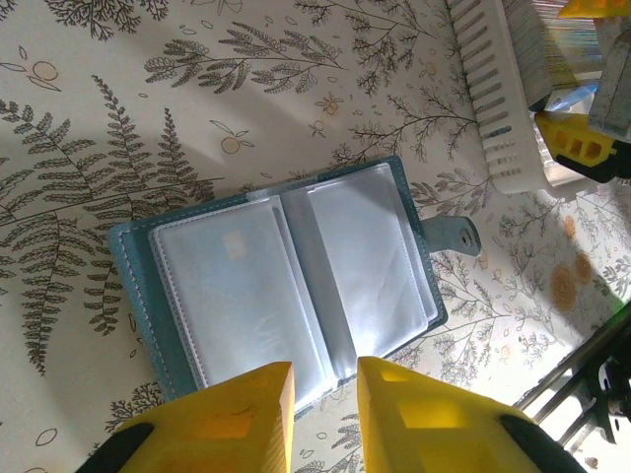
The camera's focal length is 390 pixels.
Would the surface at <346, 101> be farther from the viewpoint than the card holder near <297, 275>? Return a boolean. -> true
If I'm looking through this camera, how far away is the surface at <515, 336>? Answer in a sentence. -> It's roughly 0.272 meters from the lens.
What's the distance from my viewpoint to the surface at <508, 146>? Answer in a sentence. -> That's 0.258 meters.
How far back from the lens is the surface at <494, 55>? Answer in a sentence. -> The surface at <494, 55> sits about 0.250 meters away.
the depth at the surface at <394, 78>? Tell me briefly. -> Depth: 0.239 meters.
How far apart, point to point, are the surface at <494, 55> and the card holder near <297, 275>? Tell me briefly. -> approx 0.199 meters
